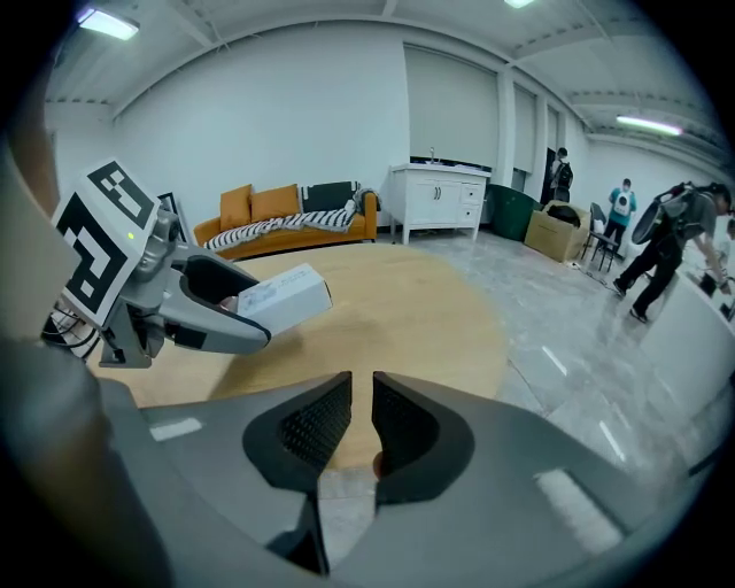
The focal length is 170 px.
the white cabinet at (x=442, y=196) distance from viewpoint:
1.6 m
the surface at (x=357, y=142) vs the surface at (x=372, y=434) farther:
the surface at (x=357, y=142)
larger camera distance the surface at (x=294, y=278) or the surface at (x=216, y=196):
the surface at (x=216, y=196)
